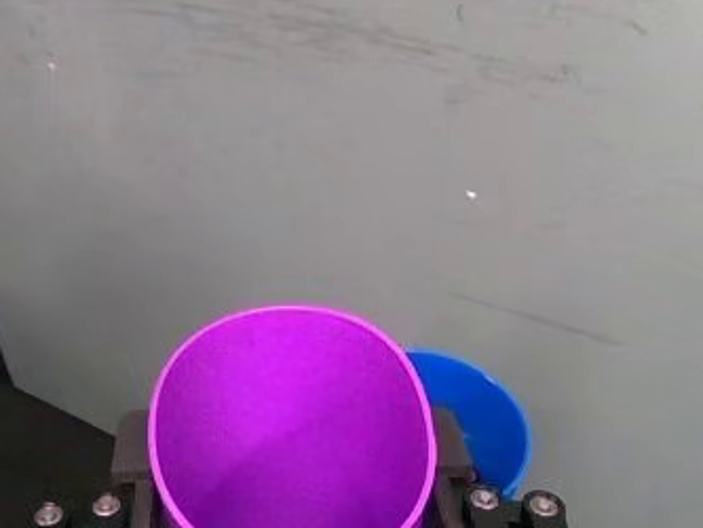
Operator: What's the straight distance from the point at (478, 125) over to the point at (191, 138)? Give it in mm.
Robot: Roughly 255 millimeters in a straight line.
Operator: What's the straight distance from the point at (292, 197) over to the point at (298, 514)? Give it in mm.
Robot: Roughly 499 millimeters in a straight line.
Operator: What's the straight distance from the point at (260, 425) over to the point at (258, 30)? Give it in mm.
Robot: Roughly 469 millimeters in a straight line.
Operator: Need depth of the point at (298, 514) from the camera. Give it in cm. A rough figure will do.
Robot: Close to 18 centimeters.
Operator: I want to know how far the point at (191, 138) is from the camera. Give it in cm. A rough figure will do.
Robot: I'd estimate 69 centimeters.
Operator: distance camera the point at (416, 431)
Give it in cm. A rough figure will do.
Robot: That's 16 centimeters.
